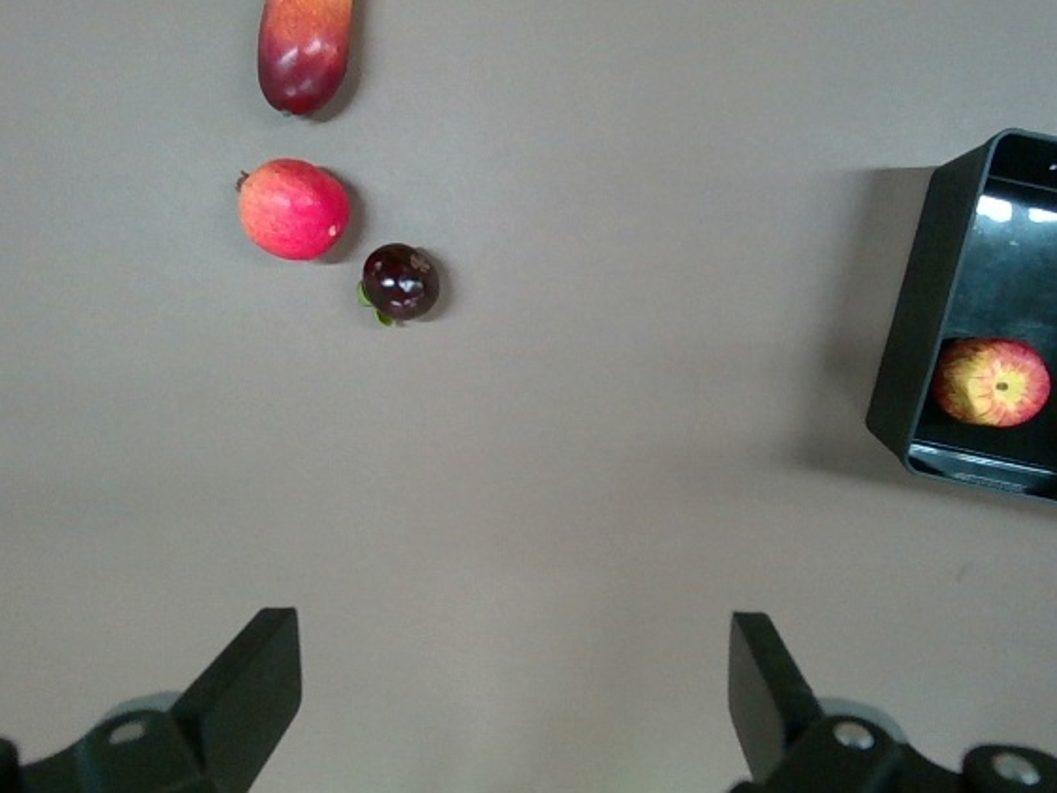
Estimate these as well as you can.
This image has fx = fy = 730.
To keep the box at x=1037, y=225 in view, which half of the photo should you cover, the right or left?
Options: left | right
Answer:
left
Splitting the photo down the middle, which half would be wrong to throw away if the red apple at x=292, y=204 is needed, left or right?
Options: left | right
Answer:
left
